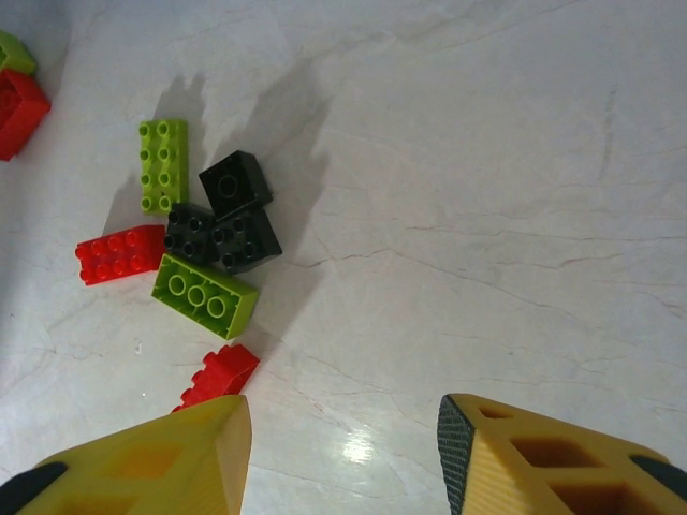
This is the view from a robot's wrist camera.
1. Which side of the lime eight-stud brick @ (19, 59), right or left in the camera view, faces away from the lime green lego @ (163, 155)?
Left.
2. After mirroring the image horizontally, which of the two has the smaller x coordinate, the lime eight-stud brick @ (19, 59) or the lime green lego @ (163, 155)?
The lime green lego.
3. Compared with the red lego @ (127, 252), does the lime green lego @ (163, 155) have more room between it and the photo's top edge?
No.
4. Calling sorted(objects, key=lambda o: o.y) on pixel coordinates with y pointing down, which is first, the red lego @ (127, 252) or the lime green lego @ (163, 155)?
The lime green lego.
